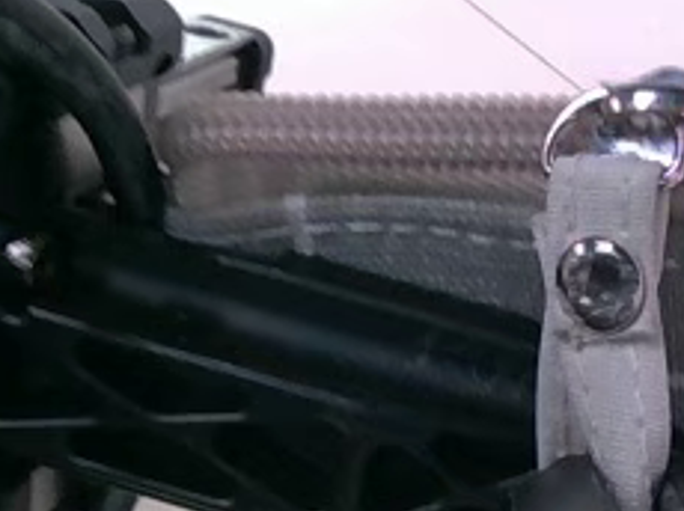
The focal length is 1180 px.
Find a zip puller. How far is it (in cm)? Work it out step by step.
Location: (628, 144)
Endpoints: (578, 451), (648, 74)
Apparent span = √((648 − 578)² + (451 − 74)²) = 383 px
Physical span ≈ 3.0 cm
Distance = focal length × physical span / apparent span = 1180 × 3.0 / 383 = 9.2 cm
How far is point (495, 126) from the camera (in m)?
0.099
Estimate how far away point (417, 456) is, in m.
0.102
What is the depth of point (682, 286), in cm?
9.6
